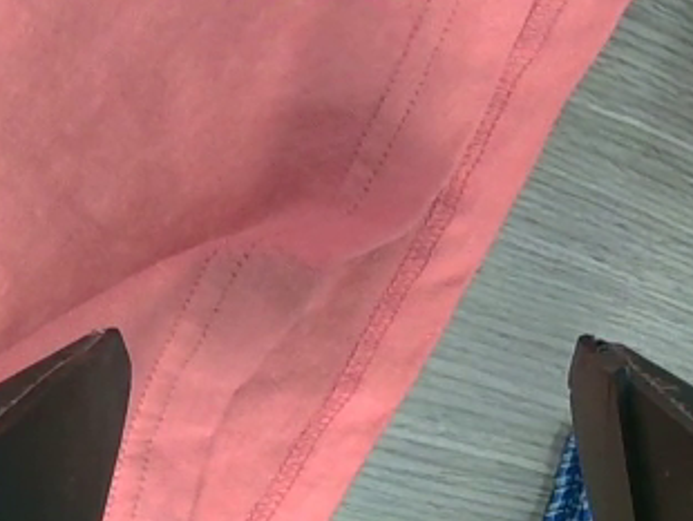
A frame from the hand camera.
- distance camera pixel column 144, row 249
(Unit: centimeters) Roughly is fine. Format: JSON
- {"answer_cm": 19}
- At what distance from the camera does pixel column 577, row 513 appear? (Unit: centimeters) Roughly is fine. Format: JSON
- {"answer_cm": 22}
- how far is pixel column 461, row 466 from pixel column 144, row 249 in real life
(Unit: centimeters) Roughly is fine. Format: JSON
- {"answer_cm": 10}
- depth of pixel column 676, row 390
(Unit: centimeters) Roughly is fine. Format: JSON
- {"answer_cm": 12}
